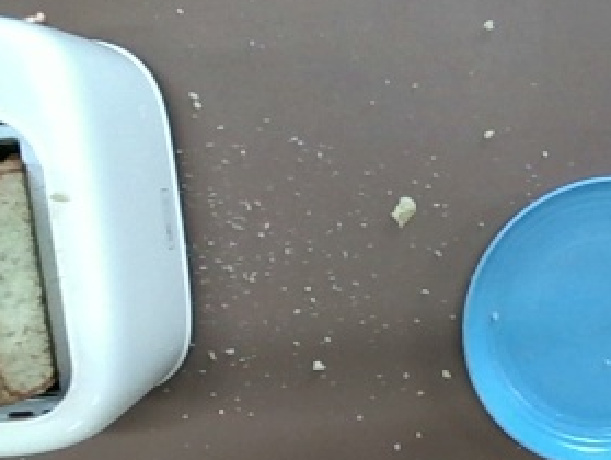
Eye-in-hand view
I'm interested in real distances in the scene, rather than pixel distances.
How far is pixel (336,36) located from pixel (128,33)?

0.14 m

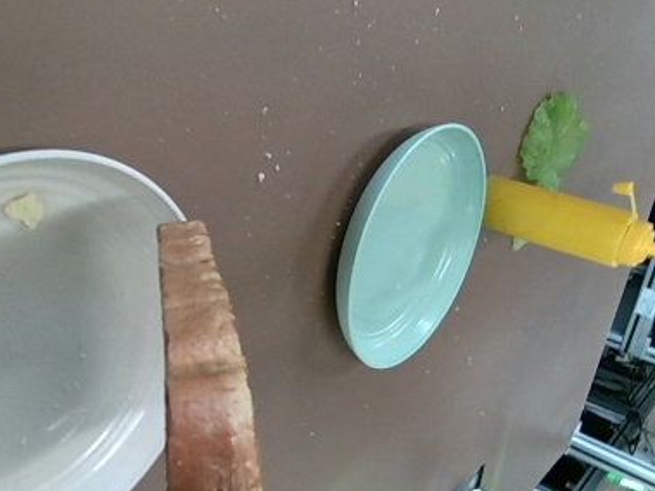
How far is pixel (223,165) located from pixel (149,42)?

0.08 m

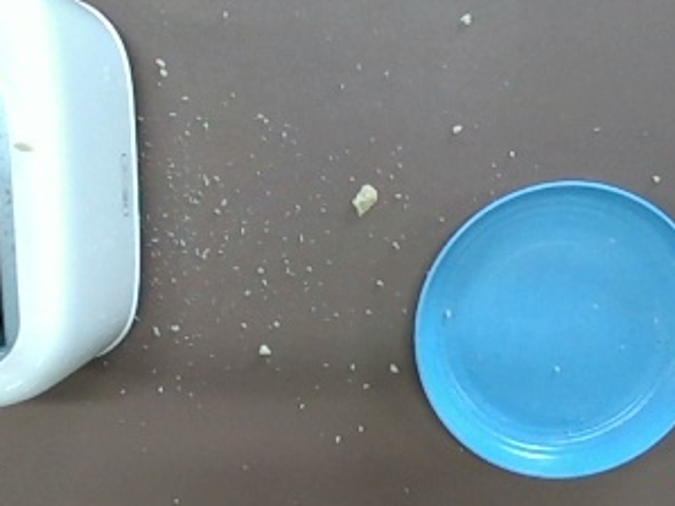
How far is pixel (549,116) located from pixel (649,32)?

0.08 m

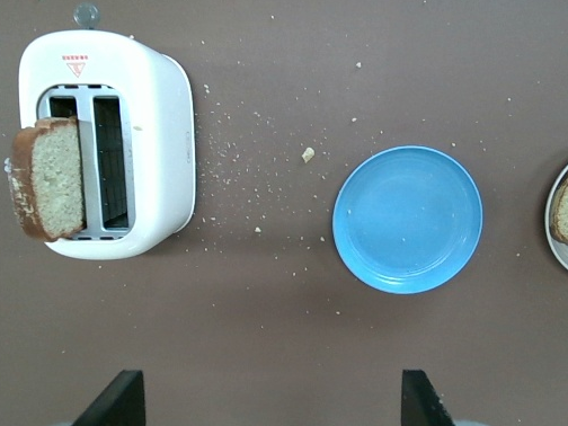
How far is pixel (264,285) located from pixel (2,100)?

0.42 m

